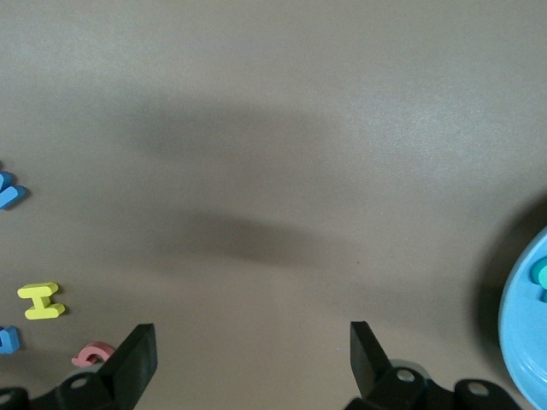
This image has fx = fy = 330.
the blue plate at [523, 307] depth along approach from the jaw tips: 68 mm.
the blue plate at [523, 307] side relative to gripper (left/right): Right.
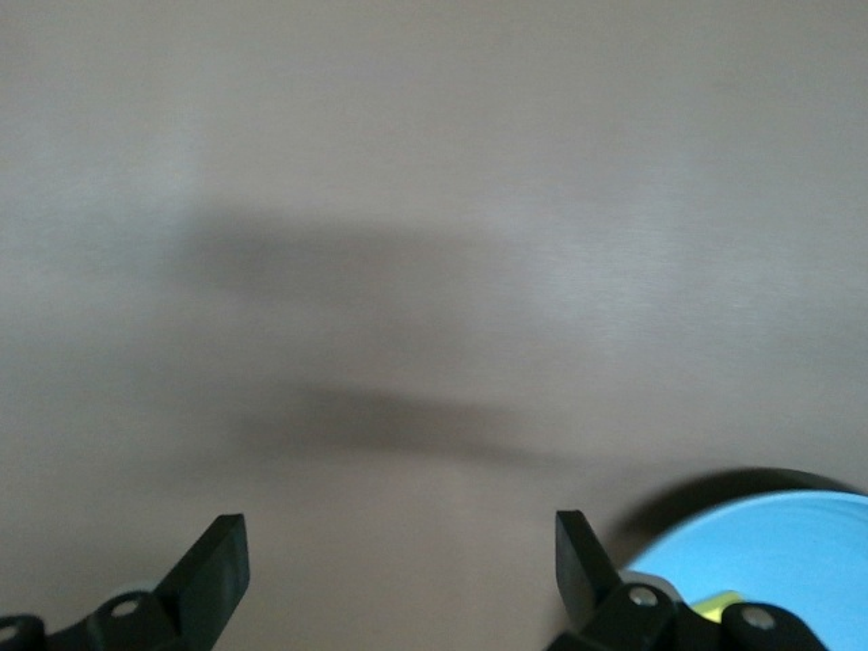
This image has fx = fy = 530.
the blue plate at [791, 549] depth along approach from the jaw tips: 69 mm.
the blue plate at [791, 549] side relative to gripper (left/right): Right.
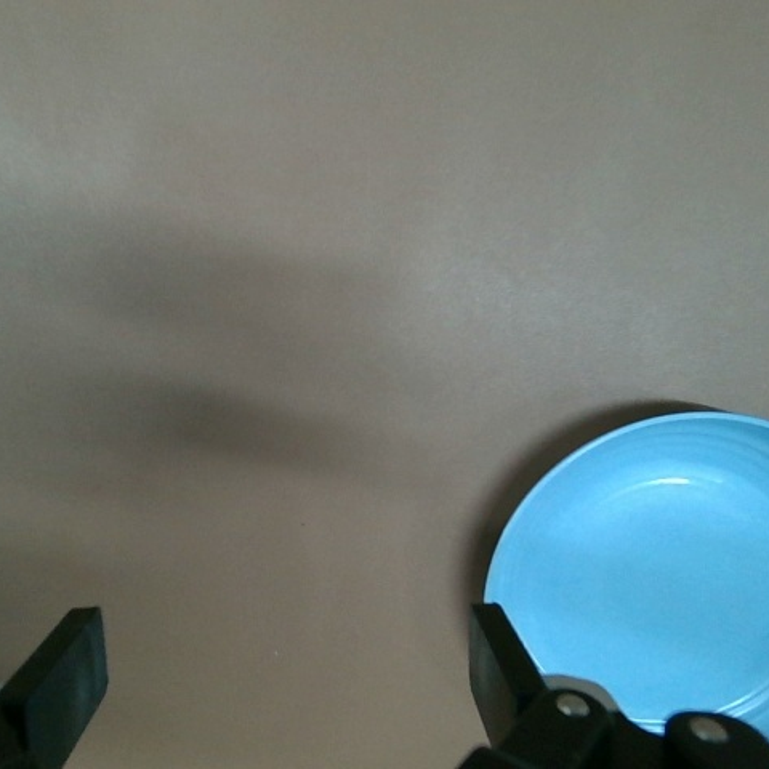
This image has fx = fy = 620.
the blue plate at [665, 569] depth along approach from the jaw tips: 146 mm.
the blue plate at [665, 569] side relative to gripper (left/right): Right.
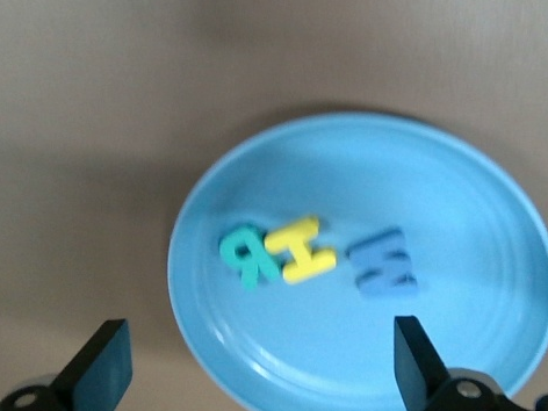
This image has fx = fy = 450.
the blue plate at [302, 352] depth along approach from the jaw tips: 95 mm.
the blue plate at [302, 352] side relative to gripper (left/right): Right.
